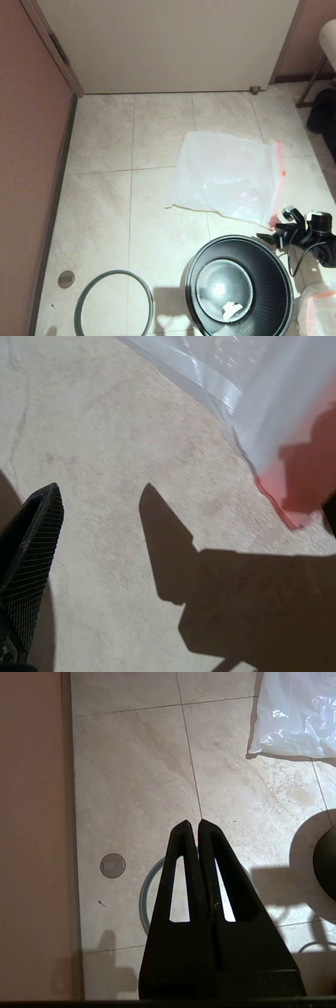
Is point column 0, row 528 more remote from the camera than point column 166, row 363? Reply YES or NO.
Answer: YES
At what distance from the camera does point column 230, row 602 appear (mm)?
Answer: Around 168 mm
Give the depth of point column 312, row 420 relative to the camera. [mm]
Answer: Around 135 mm
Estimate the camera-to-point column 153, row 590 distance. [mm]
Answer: Around 185 mm
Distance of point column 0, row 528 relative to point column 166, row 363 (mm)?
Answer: Around 154 mm
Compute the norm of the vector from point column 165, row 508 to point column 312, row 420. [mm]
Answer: Around 83 mm
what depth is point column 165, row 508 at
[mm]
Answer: Around 183 mm
